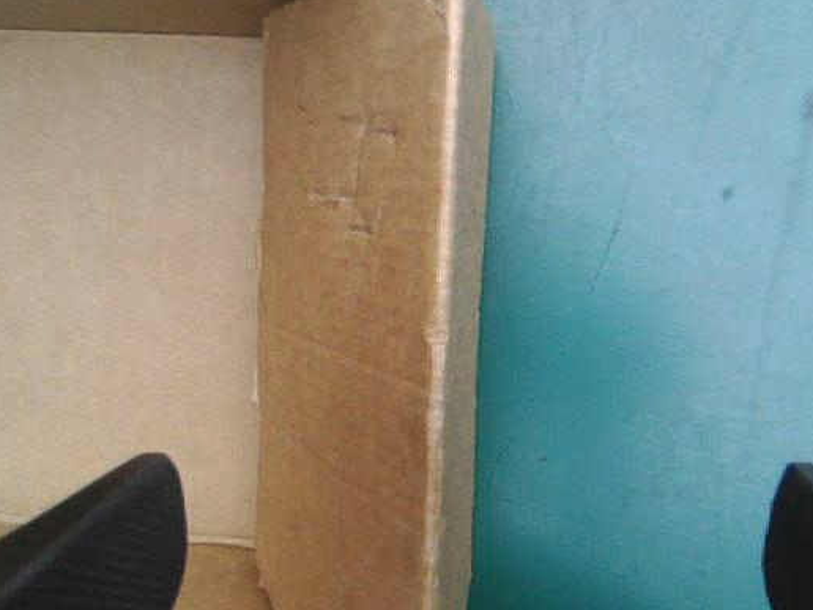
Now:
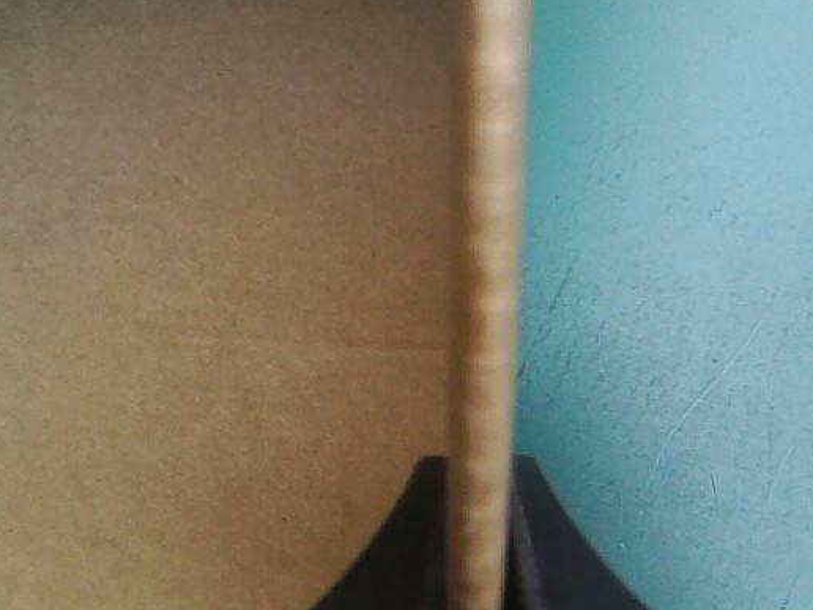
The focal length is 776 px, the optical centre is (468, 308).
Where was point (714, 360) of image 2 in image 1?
out of view
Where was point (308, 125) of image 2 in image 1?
out of view
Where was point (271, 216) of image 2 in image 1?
out of view
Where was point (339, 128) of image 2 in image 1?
out of view
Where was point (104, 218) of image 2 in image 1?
out of view
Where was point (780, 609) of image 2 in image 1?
[612, 233]
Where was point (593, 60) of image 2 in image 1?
out of view
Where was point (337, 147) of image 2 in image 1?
out of view
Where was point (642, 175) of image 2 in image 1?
out of view
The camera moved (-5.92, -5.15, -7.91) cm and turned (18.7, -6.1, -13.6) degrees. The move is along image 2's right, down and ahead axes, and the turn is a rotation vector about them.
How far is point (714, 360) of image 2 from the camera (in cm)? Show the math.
Same point in image 1: out of view, so can't triangulate
Depth ≈ 35.8 cm
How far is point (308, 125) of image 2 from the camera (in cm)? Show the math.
Same point in image 1: out of view, so can't triangulate
Depth ≈ 17.5 cm
